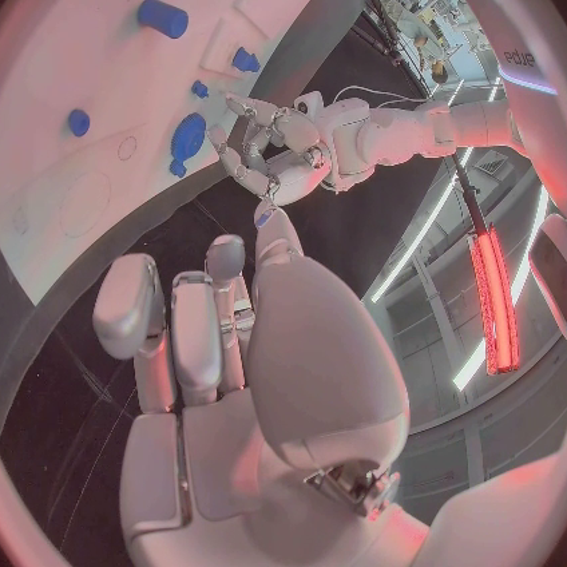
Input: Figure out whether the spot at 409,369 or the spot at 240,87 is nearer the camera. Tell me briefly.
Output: It looks like the spot at 240,87 is nearer.
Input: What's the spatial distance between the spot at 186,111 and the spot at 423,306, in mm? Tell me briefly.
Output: Around 3037 mm.
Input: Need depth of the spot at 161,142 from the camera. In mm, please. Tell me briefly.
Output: Close to 165 mm.
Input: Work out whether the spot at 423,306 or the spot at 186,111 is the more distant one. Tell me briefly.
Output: That's the spot at 423,306.
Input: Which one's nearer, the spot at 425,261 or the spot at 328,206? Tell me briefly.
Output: The spot at 328,206 is closer to the camera.
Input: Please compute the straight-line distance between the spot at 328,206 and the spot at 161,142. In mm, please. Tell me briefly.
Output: Best guess: 1002 mm.
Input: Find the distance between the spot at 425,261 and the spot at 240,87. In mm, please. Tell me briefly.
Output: Roughly 2974 mm.
